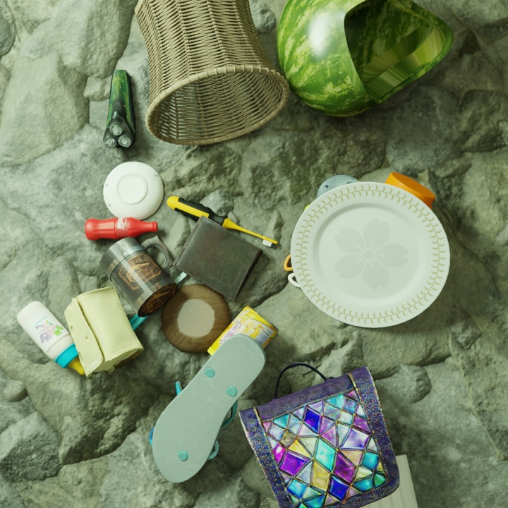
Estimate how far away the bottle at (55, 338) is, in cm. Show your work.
Opposite edges: (24, 306), (84, 374)
Real size ≈ 14.8 cm
Size in the image = √((84 − 24)² + (374 − 306)²) = 91 px
Focal length ≈ 650 px
Depth = focal length × real size ÷ size in the image = 650 × 14.8 ÷ 91 = 105.7 cm
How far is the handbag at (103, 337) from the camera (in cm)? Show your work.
Opposite edges: (78, 295), (113, 370)
Real size ≈ 13.1 cm
Size in the image = √((113 − 78)² + (370 − 295)²) = 83 px
Depth = focal length × real size ÷ size in the image = 650 × 13.1 ÷ 83 = 102.6 cm
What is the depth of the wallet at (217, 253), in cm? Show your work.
Opposite edges: (187, 240), (248, 276)
Real size ≈ 11.6 cm
Size in the image = √((248 − 187)² + (276 − 240)²) = 71 px
Depth = focal length × real size ÷ size in the image = 650 × 11.6 ÷ 71 = 106.2 cm
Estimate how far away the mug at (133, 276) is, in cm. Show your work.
Opposite edges: (110, 246), (162, 306)
Real size ≈ 12.8 cm
Size in the image = √((162 − 110)² + (306 − 246)²) = 79 px
Depth = focal length × real size ÷ size in the image = 650 × 12.8 ÷ 79 = 105.3 cm
